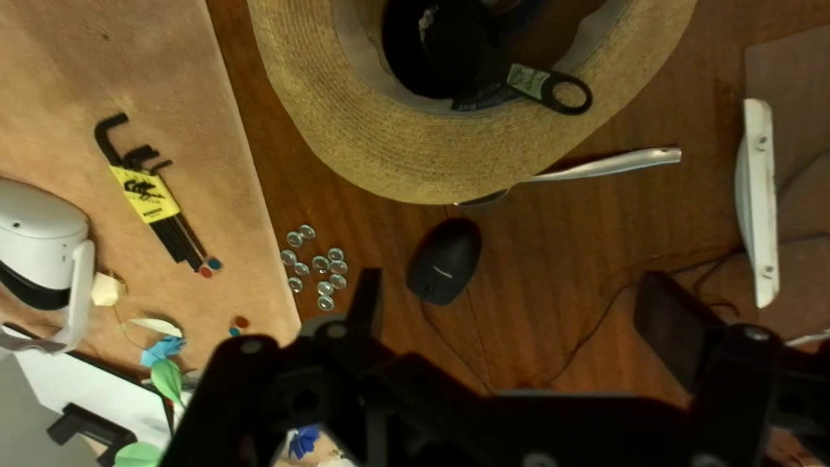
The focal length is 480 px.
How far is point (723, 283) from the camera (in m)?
0.467
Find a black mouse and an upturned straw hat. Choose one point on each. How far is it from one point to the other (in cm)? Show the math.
Black mouse: at (445, 263), depth ≈ 48.5 cm
Upturned straw hat: at (415, 156), depth ≈ 34.3 cm
Offset across the image ≈ 9.1 cm
Depth offset = 48.5 − 34.3 = 14.2 cm
Distance = √(offset across the image² + depth offset²) = √(9.1² + 14.2²) = 16.9 cm
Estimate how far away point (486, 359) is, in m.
0.577
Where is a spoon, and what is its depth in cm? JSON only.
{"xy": [609, 163], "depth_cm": 43.1}
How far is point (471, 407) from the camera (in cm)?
8.4
